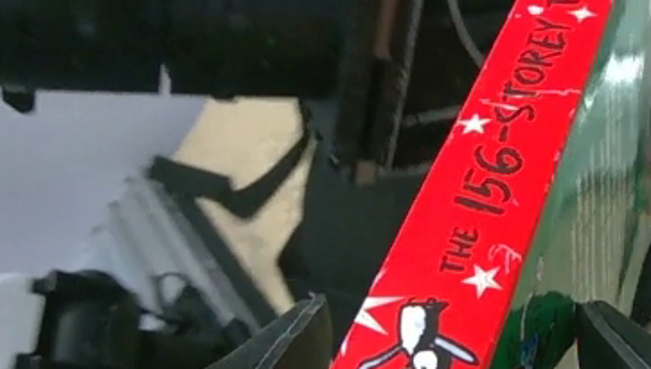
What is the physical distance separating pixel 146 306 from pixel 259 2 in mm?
488

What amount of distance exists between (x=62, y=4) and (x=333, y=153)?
98 mm

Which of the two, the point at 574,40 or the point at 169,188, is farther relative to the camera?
the point at 169,188

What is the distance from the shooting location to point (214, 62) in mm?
265

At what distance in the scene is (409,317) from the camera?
0.101 meters

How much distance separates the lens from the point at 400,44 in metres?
0.270

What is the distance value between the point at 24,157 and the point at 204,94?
53.9 centimetres

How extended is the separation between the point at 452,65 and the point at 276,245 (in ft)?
1.108

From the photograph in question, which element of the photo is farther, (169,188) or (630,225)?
(169,188)

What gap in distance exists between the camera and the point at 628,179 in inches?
6.71

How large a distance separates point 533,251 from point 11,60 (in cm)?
19.4

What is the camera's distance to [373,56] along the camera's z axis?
0.875 feet

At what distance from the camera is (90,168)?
797 mm

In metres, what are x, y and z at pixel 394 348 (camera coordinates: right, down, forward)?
(0.009, 0.020, 0.099)

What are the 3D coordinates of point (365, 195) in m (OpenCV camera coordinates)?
(0.027, 0.007, 0.507)

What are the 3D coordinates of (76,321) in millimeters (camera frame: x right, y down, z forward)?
(-143, 79, 502)

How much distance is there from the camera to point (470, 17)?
467 millimetres

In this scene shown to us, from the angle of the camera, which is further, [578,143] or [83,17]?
[83,17]

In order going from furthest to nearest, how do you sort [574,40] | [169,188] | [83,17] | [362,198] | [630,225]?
[169,188]
[362,198]
[83,17]
[630,225]
[574,40]

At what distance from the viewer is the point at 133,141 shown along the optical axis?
0.802 m

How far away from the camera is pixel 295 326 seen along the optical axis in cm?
12.1

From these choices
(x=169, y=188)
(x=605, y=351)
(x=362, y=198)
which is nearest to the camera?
(x=605, y=351)

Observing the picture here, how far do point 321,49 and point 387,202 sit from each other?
0.235 meters
